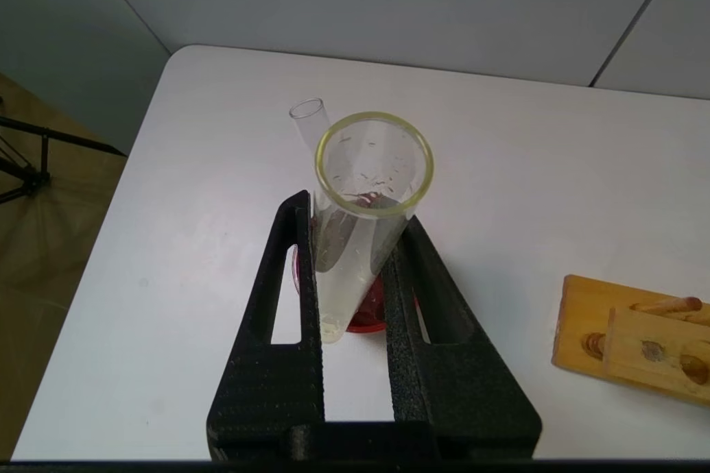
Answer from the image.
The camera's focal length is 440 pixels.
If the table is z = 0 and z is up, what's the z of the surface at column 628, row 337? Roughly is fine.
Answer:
Approx. 9 cm.
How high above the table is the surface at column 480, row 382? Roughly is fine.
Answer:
Approx. 27 cm.
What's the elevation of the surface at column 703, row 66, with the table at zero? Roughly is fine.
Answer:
Approx. 4 cm.
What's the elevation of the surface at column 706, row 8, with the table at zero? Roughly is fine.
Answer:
Approx. 9 cm.
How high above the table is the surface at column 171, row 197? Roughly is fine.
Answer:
Approx. 0 cm.
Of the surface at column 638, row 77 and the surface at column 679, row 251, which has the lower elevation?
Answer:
The surface at column 679, row 251.
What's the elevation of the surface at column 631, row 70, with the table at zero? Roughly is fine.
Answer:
Approx. 3 cm.
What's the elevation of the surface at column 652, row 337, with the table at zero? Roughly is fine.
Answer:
Approx. 9 cm.
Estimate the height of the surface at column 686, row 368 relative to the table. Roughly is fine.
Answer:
Approx. 8 cm.
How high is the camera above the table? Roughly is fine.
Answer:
Approx. 35 cm.
